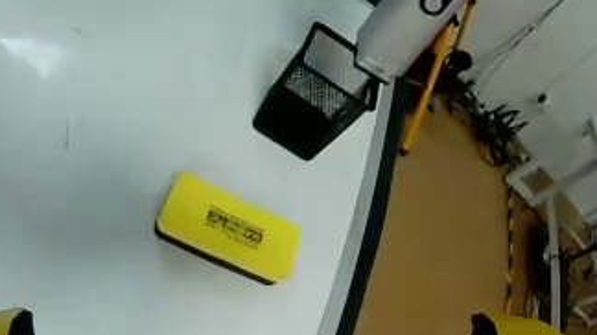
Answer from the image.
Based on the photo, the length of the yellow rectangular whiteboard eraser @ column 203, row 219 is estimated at 4.2 inches.
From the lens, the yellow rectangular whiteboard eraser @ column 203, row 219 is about 11.0 inches away.
